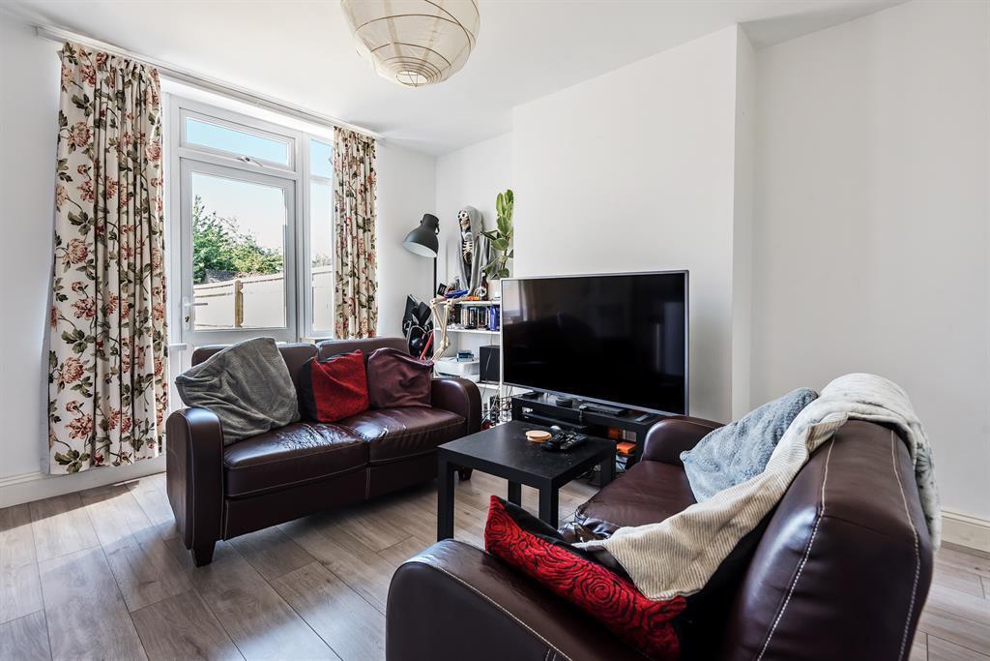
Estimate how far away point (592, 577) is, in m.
0.774
